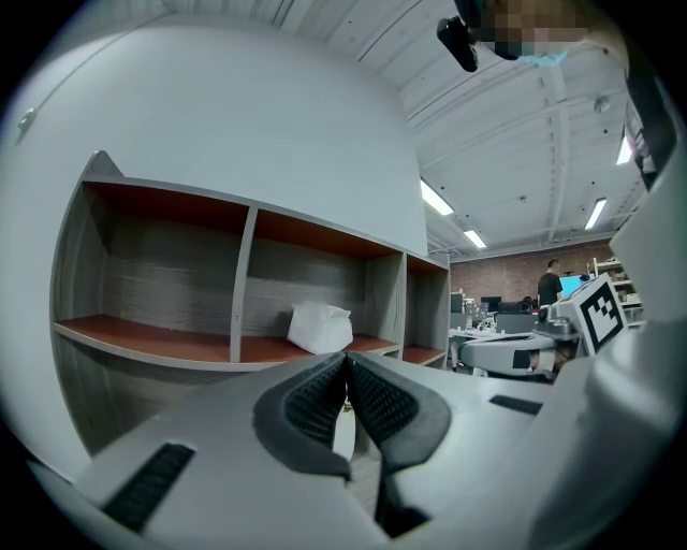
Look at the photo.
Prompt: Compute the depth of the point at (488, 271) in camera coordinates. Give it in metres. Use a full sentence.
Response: Looking through the camera, the point at (488, 271) is about 3.308 m away.

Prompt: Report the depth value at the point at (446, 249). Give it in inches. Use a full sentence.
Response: The point at (446, 249) sits 146.3 in from the camera.

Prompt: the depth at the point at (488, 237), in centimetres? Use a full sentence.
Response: The point at (488, 237) sits 296.0 cm from the camera.

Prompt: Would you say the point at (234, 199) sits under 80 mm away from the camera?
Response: no

